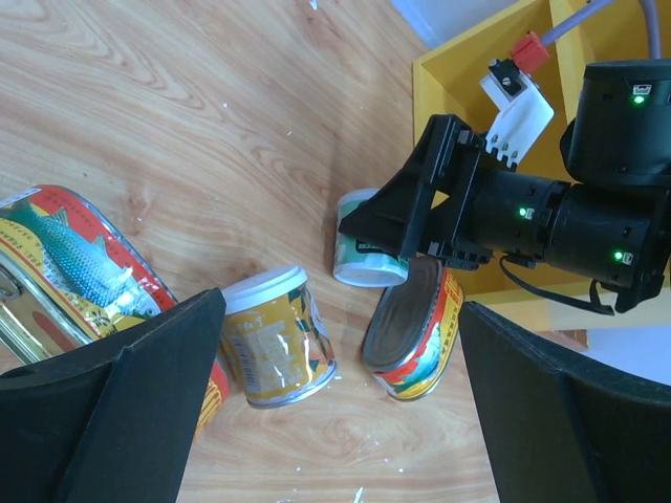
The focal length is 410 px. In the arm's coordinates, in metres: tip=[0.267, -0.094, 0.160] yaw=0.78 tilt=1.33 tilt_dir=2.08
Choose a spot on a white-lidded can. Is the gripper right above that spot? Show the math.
White-lidded can: at (362, 264)
Going straight down, the gripper lands at: (158, 338)
Error right in the picture ≈ 0.136 m
Error up in the picture ≈ 0.074 m
Picture right, in the arm's axes = (cos(yaw), sin(yaw)) = (cos(0.78), sin(0.78)) = (0.711, 0.703)
Picture up, in the arm's axes = (-sin(yaw), cos(yaw)) = (-0.703, 0.711)
Move = error right × picture right + error up × picture up = 0.136 × (0.711, 0.703) + 0.074 × (-0.703, 0.711) = (0.045, 0.148) m
New position = tip + move = (0.267, -0.094) + (0.045, 0.148) = (0.312, 0.054) m
Length of the move = √(0.045² + 0.148²) = 0.155 m
Lined up (within 0.02 m)? 0.155 ≥ 0.02, so no
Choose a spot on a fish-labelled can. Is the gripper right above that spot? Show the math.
Fish-labelled can: at (413, 330)
Going straight down, the gripper lands at: (158, 338)
Error right in the picture ≈ 0.196 m
Error up in the picture ≈ 0.027 m
Picture right, in the arm's axes = (cos(yaw), sin(yaw)) = (cos(0.78), sin(0.78)) = (0.711, 0.703)
Picture up, in the arm's axes = (-sin(yaw), cos(yaw)) = (-0.703, 0.711)
Move = error right × picture right + error up × picture up = 0.196 × (0.711, 0.703) + 0.027 × (-0.703, 0.711) = (0.120, 0.157) m
New position = tip + move = (0.267, -0.094) + (0.120, 0.157) = (0.387, 0.063) m
Length of the move = √(0.120² + 0.157²) = 0.198 m
Lined up (within 0.02 m)? 0.198 ≥ 0.02, so no
